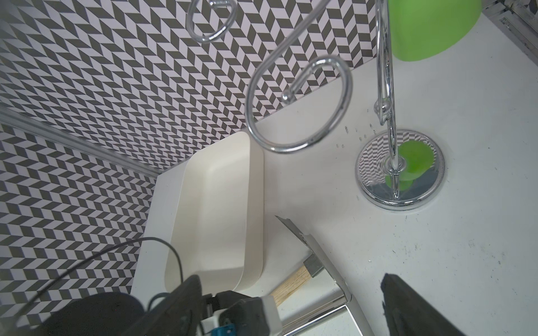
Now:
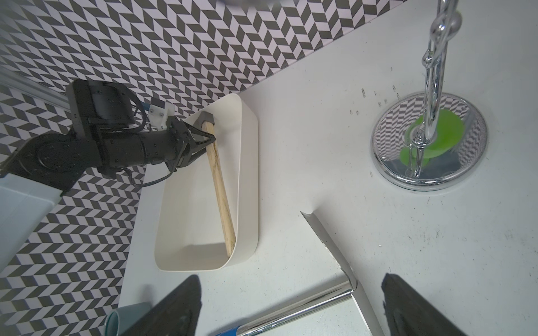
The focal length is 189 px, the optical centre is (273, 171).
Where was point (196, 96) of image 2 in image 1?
[201, 134]
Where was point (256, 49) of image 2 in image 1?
[255, 96]
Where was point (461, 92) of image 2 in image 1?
[423, 129]
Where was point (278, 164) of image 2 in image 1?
[278, 192]
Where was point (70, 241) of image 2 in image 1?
[79, 275]
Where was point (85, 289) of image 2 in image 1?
hidden
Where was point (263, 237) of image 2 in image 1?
[267, 259]
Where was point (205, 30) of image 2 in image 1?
[213, 83]
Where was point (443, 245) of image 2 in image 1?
[422, 257]
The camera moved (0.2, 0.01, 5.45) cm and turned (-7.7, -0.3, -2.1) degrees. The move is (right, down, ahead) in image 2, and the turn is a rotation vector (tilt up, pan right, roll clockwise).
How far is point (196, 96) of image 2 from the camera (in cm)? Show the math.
Match in image 1: (201, 134)
Lens distortion: small
With the camera's turn undone = (201, 134) rotated by (7.7, 0.3, 2.1) degrees = (201, 104)
Parallax in y = 104 - 96 = 8 px, too small to triangulate
Depth by eye: about 59.8 cm
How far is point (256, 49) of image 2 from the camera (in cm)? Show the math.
Match in image 1: (255, 96)
Lens distortion: small, but non-square pixels can throw off triangulation
Depth by eye: about 47.5 cm
